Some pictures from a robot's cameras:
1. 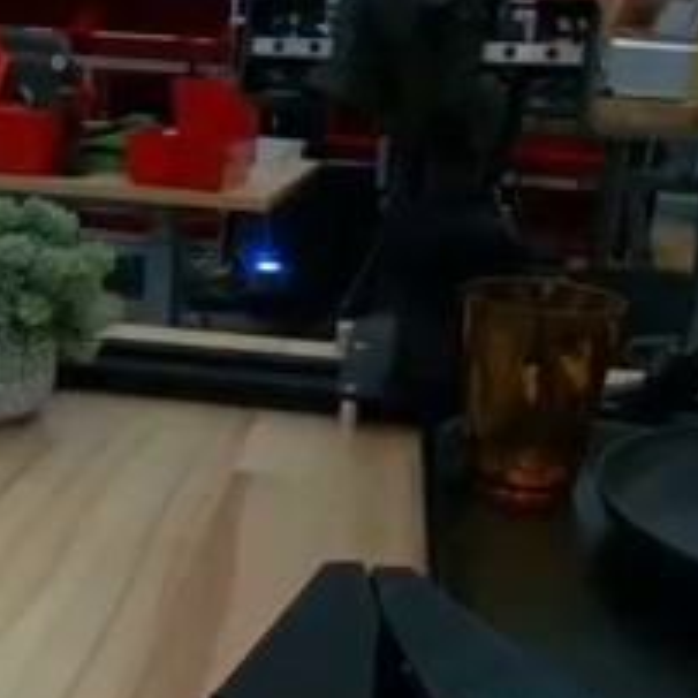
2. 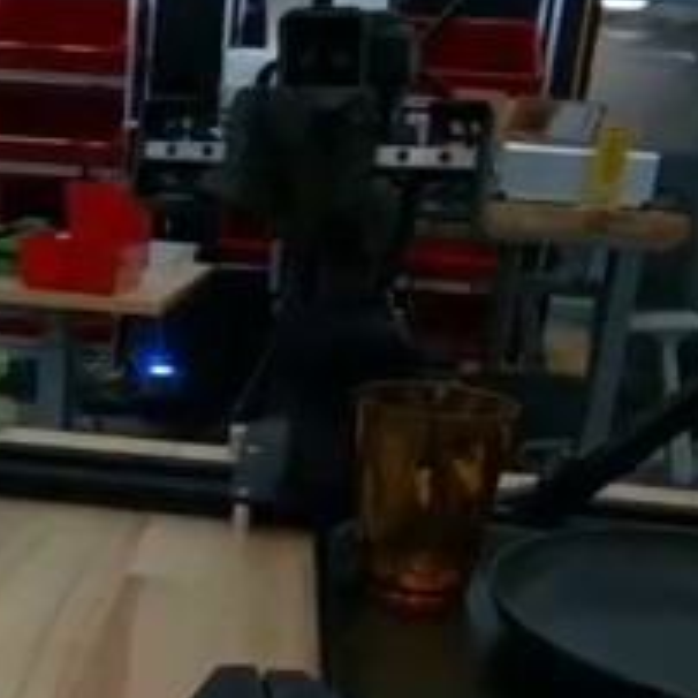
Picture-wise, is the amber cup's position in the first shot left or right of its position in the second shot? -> Right
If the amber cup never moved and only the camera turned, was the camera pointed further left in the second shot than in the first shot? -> No
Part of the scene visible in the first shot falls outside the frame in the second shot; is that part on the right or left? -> Left
